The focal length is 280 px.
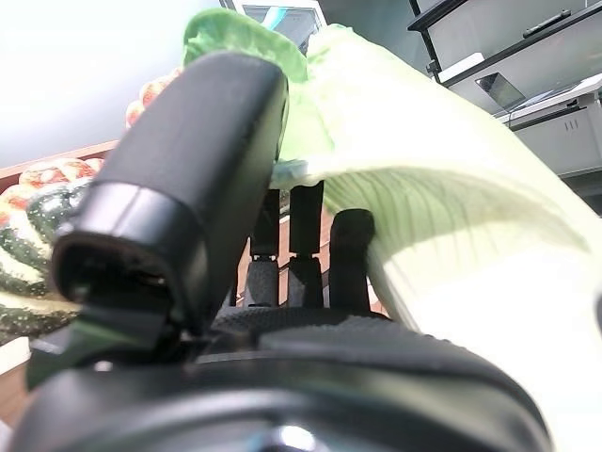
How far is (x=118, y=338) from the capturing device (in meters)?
0.051

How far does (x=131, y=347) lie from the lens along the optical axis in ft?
0.167

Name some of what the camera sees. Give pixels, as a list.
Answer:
- leaf (315, 122)

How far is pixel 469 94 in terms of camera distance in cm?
154.6
